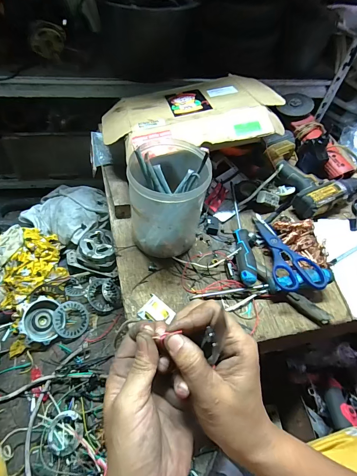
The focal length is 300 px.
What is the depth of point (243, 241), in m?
0.575
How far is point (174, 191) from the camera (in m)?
0.472
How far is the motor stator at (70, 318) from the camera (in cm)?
79.8
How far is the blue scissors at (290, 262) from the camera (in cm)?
56.0
